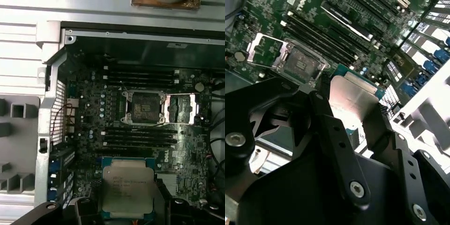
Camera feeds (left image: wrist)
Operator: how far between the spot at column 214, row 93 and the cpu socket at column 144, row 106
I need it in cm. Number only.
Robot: 16.7
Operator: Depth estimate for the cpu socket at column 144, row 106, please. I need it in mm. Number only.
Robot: 394
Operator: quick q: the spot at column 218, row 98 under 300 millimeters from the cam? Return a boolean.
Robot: False
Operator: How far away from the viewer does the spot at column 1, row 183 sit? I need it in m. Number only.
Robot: 0.384
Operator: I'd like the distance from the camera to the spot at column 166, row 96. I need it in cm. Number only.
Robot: 38.6
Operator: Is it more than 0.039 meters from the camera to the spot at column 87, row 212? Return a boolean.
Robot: True
